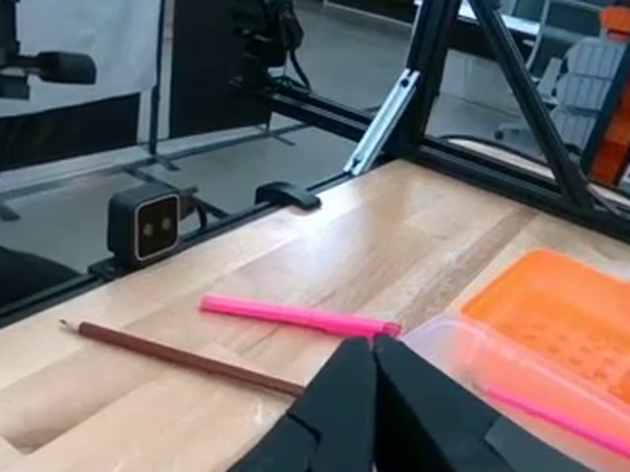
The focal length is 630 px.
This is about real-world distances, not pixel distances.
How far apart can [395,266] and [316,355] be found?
0.507 ft

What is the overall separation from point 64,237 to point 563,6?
108.56 inches

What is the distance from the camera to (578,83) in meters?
2.44

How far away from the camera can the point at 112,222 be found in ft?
1.43

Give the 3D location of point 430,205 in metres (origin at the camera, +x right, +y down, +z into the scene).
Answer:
(0.123, -0.033, 0.672)

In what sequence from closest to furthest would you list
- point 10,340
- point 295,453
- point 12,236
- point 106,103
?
point 295,453
point 10,340
point 12,236
point 106,103

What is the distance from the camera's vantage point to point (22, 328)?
368 millimetres

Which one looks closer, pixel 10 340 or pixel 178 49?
pixel 10 340

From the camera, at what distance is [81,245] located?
6.558ft

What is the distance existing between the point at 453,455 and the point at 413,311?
16.15 inches

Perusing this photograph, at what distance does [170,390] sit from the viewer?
1.131 feet

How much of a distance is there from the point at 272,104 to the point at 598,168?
1.89 metres

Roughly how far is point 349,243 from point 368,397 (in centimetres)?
47.5

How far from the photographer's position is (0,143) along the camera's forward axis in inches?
83.53

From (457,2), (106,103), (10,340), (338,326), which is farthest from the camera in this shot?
(106,103)

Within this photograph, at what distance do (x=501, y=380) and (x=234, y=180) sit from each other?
238.6 centimetres

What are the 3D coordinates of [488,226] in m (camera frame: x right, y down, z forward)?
(0.178, -0.010, 0.645)

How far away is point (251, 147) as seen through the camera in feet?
10.29

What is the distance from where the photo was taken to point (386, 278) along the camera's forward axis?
50.7 centimetres

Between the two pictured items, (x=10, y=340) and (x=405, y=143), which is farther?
(x=405, y=143)

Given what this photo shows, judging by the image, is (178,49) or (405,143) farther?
(178,49)

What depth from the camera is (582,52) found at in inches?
95.48

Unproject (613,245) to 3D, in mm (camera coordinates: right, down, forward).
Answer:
(317, 10, 665)
